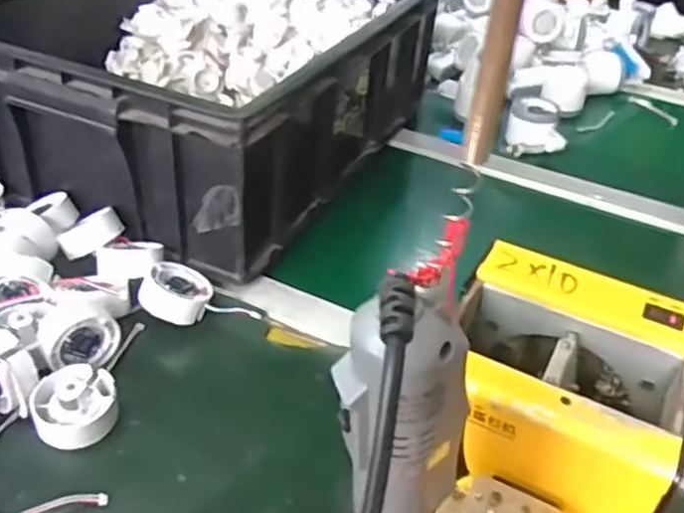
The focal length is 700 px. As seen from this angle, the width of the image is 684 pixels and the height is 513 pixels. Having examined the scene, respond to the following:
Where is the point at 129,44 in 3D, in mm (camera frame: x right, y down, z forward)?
(-246, -247, 802)

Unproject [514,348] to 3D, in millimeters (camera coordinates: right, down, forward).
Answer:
(105, 56, 433)

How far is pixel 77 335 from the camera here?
0.51 m

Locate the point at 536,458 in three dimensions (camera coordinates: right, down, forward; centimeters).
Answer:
(9.4, 9.7, 34.4)

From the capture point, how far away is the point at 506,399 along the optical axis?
34.0 cm

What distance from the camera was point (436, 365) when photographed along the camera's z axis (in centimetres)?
21.7

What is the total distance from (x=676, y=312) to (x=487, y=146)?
0.826 feet

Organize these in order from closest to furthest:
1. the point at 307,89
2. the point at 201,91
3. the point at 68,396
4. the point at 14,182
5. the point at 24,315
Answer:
the point at 68,396
the point at 24,315
the point at 307,89
the point at 14,182
the point at 201,91

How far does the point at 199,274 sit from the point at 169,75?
0.966ft

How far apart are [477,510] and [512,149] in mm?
574

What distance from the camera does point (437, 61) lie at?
3.315ft

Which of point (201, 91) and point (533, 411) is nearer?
point (533, 411)

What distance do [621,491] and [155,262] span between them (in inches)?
15.46

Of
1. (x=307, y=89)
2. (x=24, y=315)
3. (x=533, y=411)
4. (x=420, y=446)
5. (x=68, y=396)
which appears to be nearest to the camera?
(x=420, y=446)

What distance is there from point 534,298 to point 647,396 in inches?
3.16

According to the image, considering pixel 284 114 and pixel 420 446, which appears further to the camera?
pixel 284 114

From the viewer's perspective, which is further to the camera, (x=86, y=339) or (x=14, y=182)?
(x=14, y=182)

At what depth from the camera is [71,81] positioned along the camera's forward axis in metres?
0.56

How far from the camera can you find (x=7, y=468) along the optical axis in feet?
1.51

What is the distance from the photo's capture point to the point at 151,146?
56.8 centimetres

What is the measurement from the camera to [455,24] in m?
1.08

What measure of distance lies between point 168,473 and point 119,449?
1.72 inches

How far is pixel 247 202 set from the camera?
0.56m
